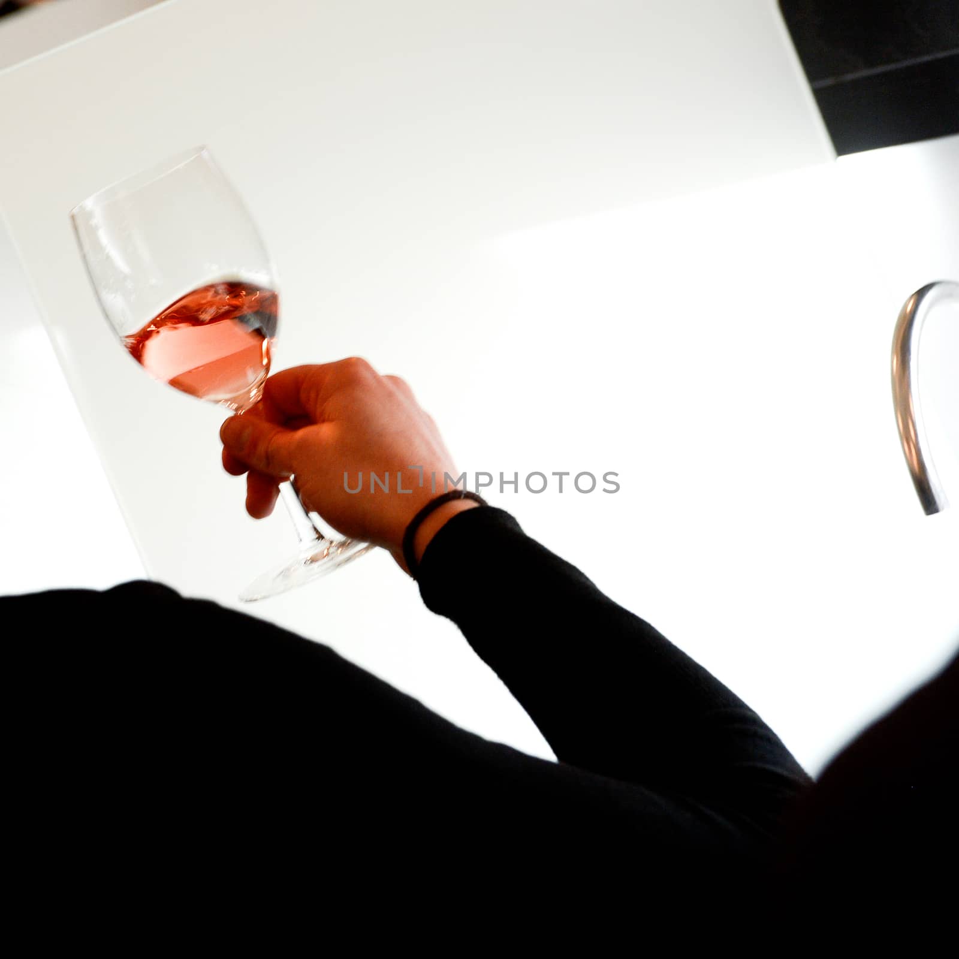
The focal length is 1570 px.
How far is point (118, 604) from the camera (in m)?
0.610
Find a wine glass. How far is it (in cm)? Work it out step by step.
Location: (196, 308)
Endpoints: (139, 174), (316, 576)
Size in the image = √((316 − 139)² + (576 − 174)²) = 439 px
Actual size ≈ 21.8 cm
Distance from the camera = focal length × actual size ÷ size in the image = 1570 × 21.8 ÷ 439 = 78.0 cm
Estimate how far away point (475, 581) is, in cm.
70.1
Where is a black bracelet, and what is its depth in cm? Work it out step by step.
Location: (424, 515)
Endpoints: (403, 557), (463, 489)
Size in the image = √((463 − 403)² + (557 − 489)²) = 91 px
Actual size ≈ 4.4 cm
Distance from the camera = focal length × actual size ÷ size in the image = 1570 × 4.4 ÷ 91 = 75.9 cm
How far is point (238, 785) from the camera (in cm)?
58.4
